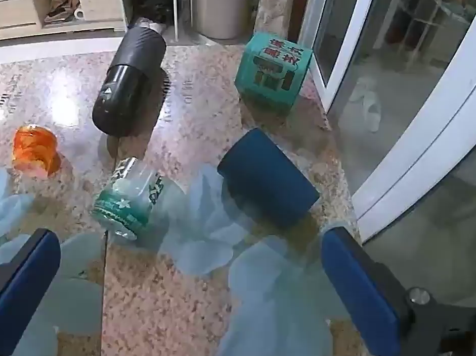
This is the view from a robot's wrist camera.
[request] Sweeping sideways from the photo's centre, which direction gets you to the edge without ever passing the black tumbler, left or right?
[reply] right
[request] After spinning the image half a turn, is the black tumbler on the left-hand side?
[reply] no
